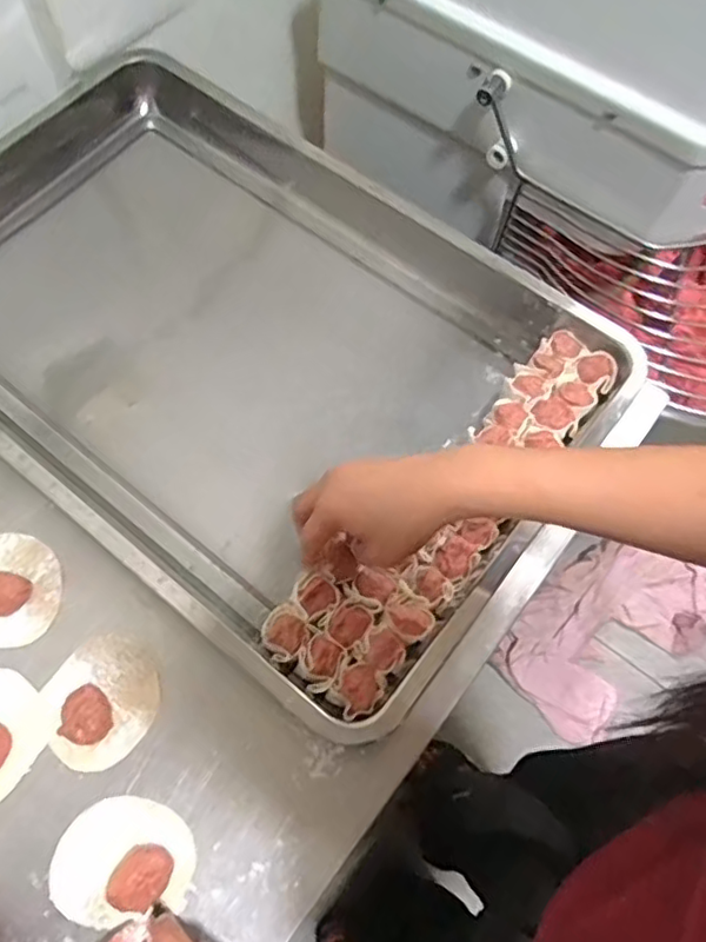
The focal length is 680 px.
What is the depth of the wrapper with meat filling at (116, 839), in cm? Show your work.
Opposite edges: (49, 862), (196, 862)
Real size: about 9.2 cm
Apparent size = 196 - 49 = 147 px
Distance = focal length * real size / apparent size = 680 * 9.2 / 147 = 42.6 cm
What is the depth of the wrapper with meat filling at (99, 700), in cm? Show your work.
Opposite edges: (100, 634), (99, 771)
Real size: about 9.4 cm
Apparent size = sqrt((100 - 99)^2 + (771 - 634)^2) = 137 px
Distance = focal length * real size / apparent size = 680 * 9.4 / 137 = 46.7 cm
